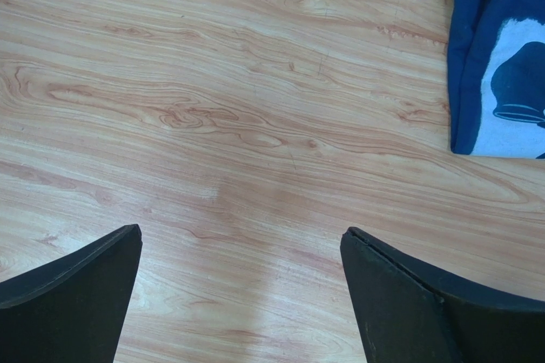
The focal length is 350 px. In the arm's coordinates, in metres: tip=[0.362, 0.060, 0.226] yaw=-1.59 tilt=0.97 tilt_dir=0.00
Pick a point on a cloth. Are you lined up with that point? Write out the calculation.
Cloth: at (519, 39)
Where the gripper would land if lowered vertically: (248, 227)
Offset right in the image ≈ 0.256 m
Offset up in the image ≈ 0.175 m
Image right, in the arm's axes = (cos(yaw), sin(yaw)) = (cos(-1.59), sin(-1.59)) = (-0.019, -1.000)
Image up, in the arm's axes = (-sin(yaw), cos(yaw)) = (1.000, -0.019)
Move = offset right × image right + offset up × image up = 0.256 × (-0.019, -1.000) + 0.175 × (1.000, -0.019) = (0.170, -0.259) m
New position = tip + move = (0.362, 0.060) + (0.170, -0.259) = (0.532, -0.199) m
Distance to move = √(0.170² + (-0.259)²) = 0.310 m
Lined up (within 0.02 m)? 0.310 ≥ 0.02, so no
